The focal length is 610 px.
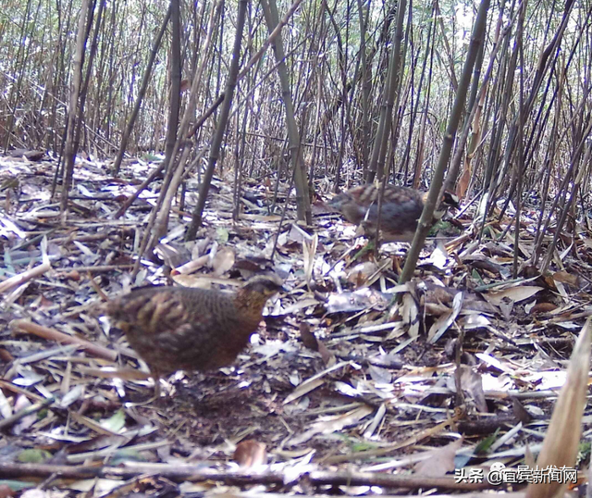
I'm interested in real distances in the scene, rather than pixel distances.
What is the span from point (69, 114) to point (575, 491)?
102 inches

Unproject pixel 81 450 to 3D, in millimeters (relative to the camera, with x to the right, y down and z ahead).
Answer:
(-675, 634, 1914)

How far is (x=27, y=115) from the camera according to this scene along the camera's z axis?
18.7 feet

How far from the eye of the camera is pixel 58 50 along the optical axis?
15.2 feet

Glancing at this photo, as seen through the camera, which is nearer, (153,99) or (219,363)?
(219,363)

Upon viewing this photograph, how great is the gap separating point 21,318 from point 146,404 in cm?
67

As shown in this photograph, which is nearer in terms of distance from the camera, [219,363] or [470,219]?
[219,363]

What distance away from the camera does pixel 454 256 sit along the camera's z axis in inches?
136

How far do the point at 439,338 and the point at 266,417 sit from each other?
0.93 meters

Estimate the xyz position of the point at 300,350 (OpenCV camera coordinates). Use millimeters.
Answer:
(18, 430, 2582)

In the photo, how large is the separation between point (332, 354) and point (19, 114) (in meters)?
4.54

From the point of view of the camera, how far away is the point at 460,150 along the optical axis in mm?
2654

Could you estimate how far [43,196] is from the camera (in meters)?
3.61

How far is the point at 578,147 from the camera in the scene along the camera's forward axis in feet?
9.82

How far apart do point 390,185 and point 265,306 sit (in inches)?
67.1

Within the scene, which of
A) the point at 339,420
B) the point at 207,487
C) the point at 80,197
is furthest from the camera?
the point at 80,197

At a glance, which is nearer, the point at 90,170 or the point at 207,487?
the point at 207,487

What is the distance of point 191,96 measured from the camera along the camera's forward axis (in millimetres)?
2484

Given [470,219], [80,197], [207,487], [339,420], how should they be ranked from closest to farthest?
[207,487]
[339,420]
[80,197]
[470,219]

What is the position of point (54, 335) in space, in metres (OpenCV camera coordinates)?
(-0.94, 0.33, 2.35)

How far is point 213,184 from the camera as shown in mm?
4344

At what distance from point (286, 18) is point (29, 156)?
280cm

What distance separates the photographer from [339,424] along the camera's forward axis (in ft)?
7.06
